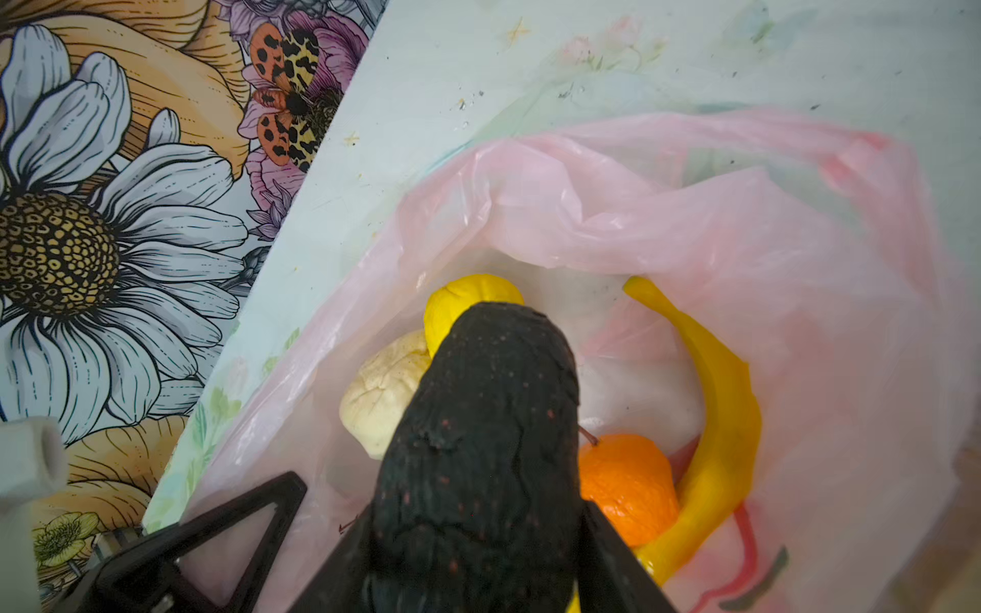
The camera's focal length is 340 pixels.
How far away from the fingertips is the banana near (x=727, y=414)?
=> approx. 13.3 cm
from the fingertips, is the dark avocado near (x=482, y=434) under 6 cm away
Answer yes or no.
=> yes
